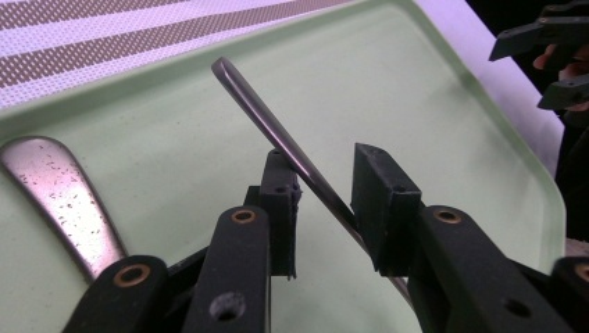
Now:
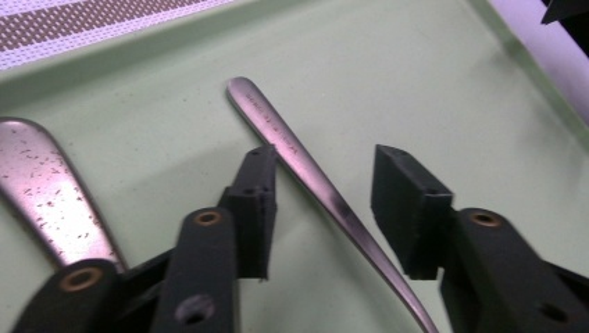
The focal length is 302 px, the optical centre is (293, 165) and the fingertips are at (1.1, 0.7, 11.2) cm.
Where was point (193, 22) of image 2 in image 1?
[187, 59]
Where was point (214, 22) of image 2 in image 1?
[205, 58]
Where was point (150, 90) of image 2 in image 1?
[149, 115]
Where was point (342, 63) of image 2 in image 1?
[314, 92]
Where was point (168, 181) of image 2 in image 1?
[164, 189]
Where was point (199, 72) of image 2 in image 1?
[190, 100]
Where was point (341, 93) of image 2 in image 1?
[312, 118]
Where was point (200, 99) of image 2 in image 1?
[191, 122]
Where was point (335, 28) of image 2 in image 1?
[308, 62]
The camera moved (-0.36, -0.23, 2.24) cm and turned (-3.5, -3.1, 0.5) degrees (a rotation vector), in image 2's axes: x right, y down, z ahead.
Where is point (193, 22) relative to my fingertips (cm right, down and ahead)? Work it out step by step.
Same point in image 1: (187, 59)
Lens distortion: small
With the camera's turn undone = (187, 59) rotated by (3.5, 3.1, -0.5) degrees = (202, 41)
Parallax in y = 41 − 22 = 19 px
Pixels from centre = 41 − 165 = -124 px
Depth = (focal length × move down − pixels from centre × move ahead) ÷ parallax = (302 × (-0.23) − (-124) × 2.24) ÷ 19 = (-69.46 − (-277.76)) ÷ 19 = 208.3 ÷ 19 = 11.0 cm
Right of the camera = (x − centre x) × depth ÷ focal length = (193 − 293) × 11.0 ÷ 302 = -3.6 cm
Down from the camera = (y − centre y) × depth ÷ focal length = (22 − 165) × 11.0 ÷ 302 = -5.2 cm
From the fingertips = (right, down, depth) − fingertips = (-3.6, -5.2, 11.0) − (1.1, 0.7, 11.2) = (-4.7, -5.9, -0.2) cm
Would closing now pinch that exact spot? no
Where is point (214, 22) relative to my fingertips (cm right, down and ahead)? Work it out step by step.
Same point in image 1: (205, 58)
Lens distortion: small
With the camera's turn undone = (205, 58) rotated by (3.5, 3.1, -0.5) degrees = (220, 39)
Parallax in y = 39 − 22 = 17 px
Pixels from centre = 39 − 165 = -126 px
Depth = (focal length × move down − pixels from centre × move ahead) ÷ parallax = (302 × (-0.23) − (-126) × 2.24) ÷ 17 = (-69.46 − (-282.24)) ÷ 17 = 212.78 ÷ 17 = 12.5 cm
Right of the camera = (x − centre x) × depth ÷ focal length = (214 − 293) × 12.5 ÷ 302 = -3.3 cm
Down from the camera = (y − centre y) × depth ÷ focal length = (22 − 165) × 12.5 ÷ 302 = -5.9 cm
From the fingertips = (right, down, depth) − fingertips = (-3.3, -5.9, 12.5) − (1.1, 0.7, 11.2) = (-4.4, -6.6, 1.3) cm
Would closing now pinch that exact spot? no
